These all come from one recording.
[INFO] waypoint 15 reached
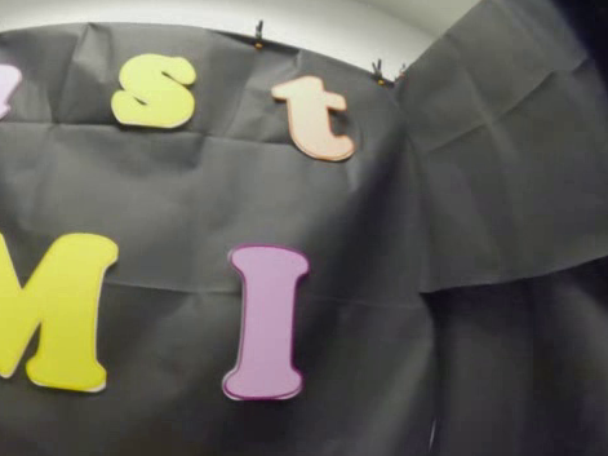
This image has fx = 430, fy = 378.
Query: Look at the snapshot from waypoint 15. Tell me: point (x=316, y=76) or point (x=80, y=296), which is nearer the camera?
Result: Point (x=80, y=296)
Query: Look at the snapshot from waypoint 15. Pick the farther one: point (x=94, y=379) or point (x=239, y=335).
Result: Point (x=239, y=335)
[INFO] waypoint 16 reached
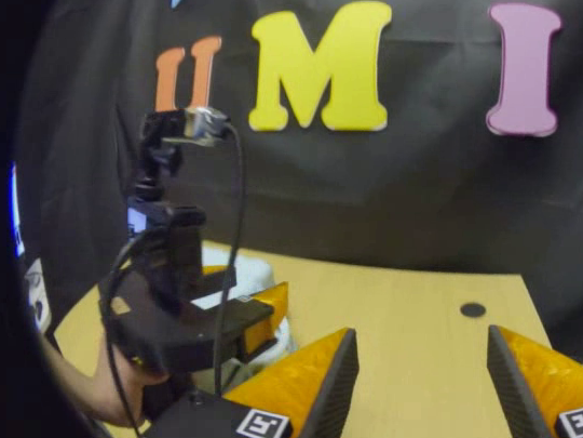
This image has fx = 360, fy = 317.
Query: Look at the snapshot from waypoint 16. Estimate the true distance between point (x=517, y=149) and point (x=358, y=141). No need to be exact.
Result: 36 cm
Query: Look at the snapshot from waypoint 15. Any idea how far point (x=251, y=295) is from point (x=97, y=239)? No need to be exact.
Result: 32 cm
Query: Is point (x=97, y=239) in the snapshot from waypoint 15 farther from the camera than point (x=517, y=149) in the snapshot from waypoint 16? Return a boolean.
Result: True
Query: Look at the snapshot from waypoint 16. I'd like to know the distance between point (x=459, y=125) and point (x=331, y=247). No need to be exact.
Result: 46 cm
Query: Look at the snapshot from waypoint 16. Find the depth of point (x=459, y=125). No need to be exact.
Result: 67 cm
